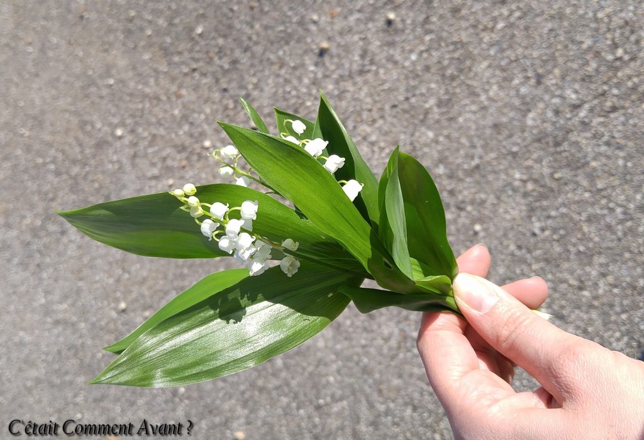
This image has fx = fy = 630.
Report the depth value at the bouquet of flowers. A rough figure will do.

11 in

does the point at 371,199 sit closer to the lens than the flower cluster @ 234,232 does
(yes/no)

no

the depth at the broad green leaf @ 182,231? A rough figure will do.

12 in

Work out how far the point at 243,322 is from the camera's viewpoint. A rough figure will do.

12 in

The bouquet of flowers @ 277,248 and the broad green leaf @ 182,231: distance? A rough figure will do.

2 in

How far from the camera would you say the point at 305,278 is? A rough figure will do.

13 in

